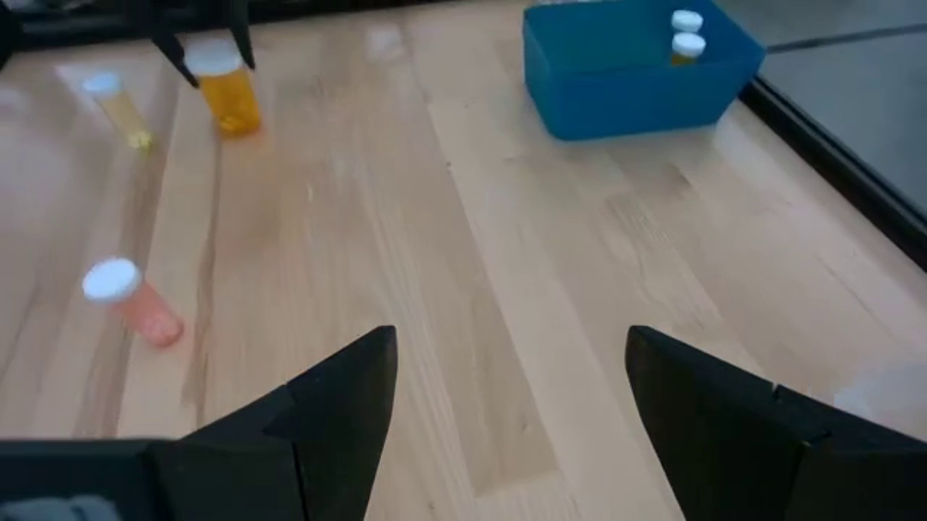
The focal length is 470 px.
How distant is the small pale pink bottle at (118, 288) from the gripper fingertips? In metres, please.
0.241 m.

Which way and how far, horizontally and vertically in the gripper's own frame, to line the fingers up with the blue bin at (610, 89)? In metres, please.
0.106 m right; 0.055 m up.

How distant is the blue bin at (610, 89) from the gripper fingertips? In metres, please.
0.327 m.

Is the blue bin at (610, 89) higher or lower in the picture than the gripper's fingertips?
Higher.

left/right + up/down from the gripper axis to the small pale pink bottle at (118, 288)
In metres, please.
0.196 m left; 0.044 m down.

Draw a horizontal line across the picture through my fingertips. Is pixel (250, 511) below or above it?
Below.

